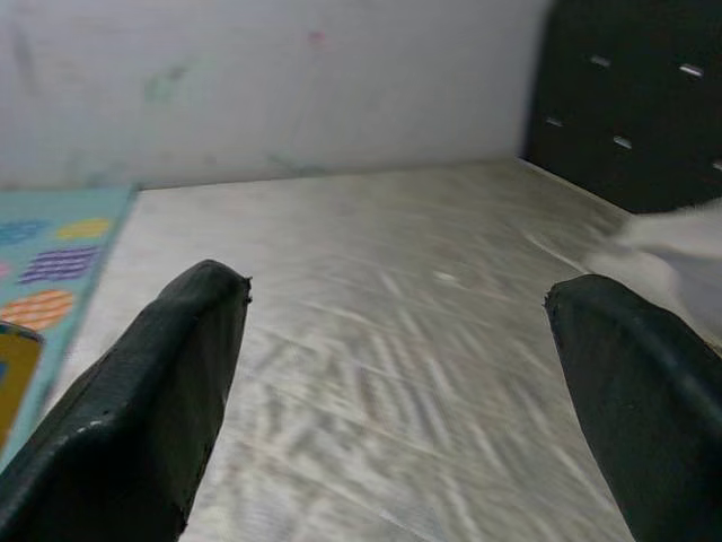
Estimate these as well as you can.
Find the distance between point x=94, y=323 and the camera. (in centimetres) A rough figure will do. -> Maybe 74 centimetres.
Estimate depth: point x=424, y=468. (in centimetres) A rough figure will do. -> 51 centimetres from the camera.
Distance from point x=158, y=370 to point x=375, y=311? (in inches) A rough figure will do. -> Close to 28 inches.
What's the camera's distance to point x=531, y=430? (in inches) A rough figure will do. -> Depth: 22 inches.
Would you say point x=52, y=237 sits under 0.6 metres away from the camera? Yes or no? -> no
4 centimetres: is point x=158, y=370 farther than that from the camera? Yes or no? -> yes
